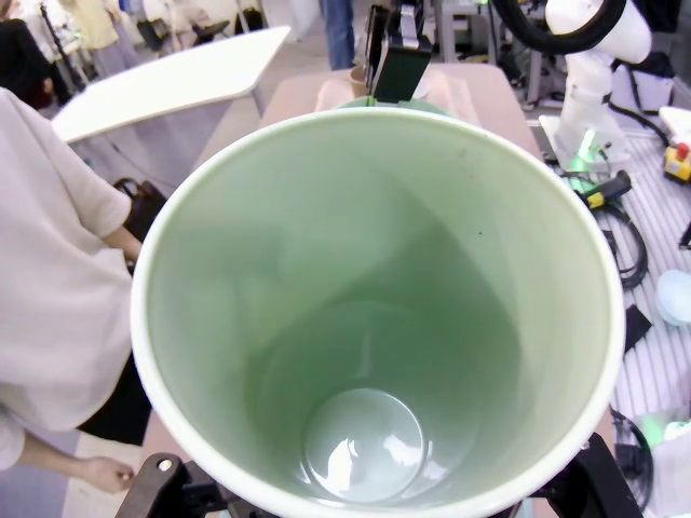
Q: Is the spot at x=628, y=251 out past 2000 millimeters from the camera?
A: nope
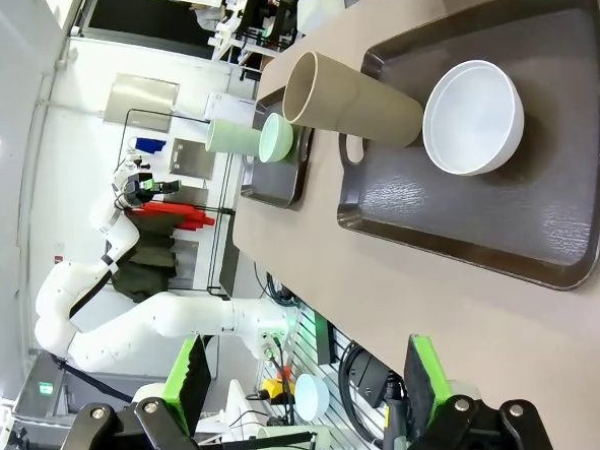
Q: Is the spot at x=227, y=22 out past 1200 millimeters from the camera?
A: yep
